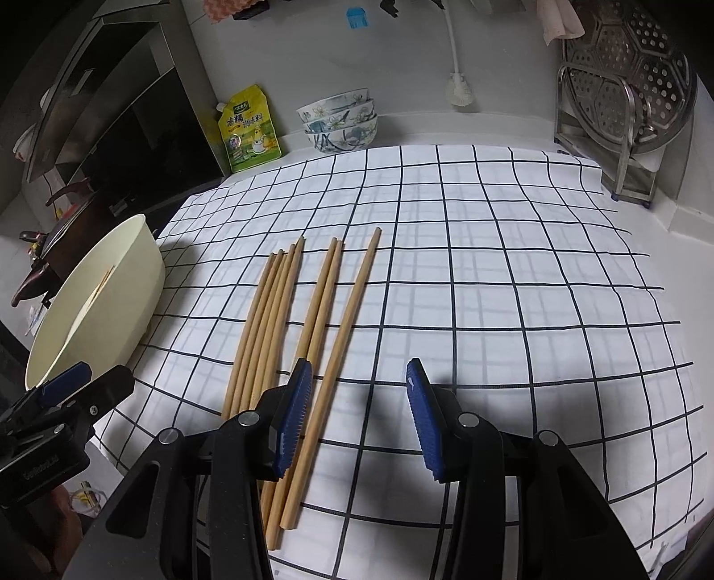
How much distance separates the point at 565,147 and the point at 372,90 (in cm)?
35.5

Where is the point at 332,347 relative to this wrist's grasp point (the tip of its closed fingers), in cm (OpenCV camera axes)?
(-1.8, -0.9, 4.7)

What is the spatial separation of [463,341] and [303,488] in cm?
12.6

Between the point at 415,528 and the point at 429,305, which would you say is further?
the point at 429,305

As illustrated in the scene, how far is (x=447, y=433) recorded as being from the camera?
2.82 inches

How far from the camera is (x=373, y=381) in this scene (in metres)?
0.15

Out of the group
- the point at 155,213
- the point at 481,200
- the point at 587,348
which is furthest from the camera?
the point at 155,213

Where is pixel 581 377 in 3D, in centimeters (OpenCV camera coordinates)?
(13.4, 4.4, 12.0)

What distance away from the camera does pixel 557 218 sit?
0.21 m

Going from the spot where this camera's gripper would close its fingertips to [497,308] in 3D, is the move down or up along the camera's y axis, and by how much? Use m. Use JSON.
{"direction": "up", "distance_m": 0.034}

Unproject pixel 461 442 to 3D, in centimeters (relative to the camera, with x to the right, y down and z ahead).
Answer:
(3.0, 4.0, 6.9)

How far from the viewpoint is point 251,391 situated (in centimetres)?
16.3

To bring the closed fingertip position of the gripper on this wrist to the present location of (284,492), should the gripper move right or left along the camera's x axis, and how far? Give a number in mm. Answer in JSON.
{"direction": "left", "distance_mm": 41}

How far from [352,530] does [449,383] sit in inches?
3.79

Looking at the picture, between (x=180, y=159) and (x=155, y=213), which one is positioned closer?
(x=180, y=159)

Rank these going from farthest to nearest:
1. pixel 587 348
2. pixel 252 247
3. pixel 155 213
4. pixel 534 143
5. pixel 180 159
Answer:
pixel 155 213 → pixel 180 159 → pixel 534 143 → pixel 252 247 → pixel 587 348

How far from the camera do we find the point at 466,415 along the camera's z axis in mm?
77

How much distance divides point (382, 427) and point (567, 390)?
111 mm

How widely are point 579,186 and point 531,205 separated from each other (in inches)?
4.10

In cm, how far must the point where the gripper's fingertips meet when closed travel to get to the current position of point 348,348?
4.6

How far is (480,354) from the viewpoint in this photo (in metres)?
0.15

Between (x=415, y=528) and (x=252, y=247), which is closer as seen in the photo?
(x=415, y=528)

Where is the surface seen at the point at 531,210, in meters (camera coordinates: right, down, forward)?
(0.171, -0.093, 0.221)

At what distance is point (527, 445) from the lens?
66 millimetres

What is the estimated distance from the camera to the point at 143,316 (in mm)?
217

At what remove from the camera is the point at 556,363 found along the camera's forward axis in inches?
5.18

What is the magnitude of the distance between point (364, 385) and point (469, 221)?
17.3 cm
